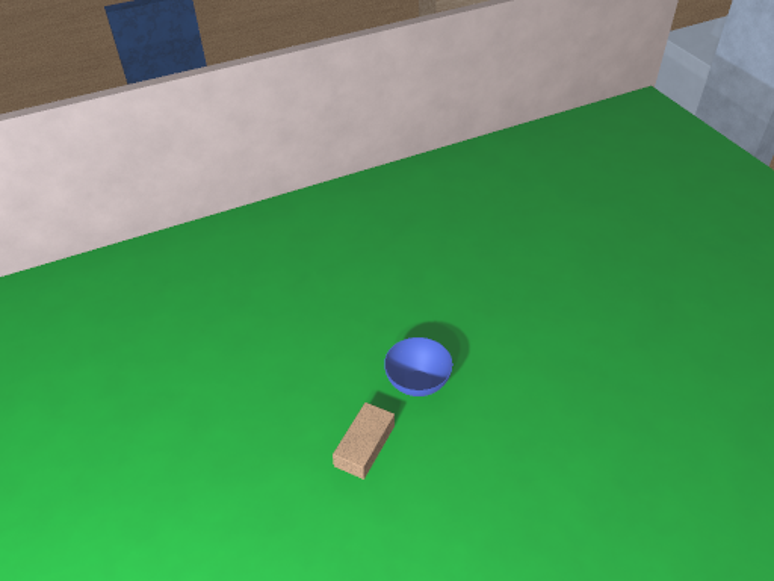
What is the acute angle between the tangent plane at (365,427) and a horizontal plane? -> 0 degrees
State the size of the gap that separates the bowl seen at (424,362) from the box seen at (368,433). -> 37mm
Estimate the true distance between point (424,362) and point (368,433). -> 161mm
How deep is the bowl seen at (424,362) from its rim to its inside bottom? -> 44mm
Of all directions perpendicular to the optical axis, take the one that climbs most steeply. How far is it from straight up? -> 45 degrees
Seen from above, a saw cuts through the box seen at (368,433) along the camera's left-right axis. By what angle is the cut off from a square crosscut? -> 27 degrees
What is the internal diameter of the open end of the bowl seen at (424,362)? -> 96mm
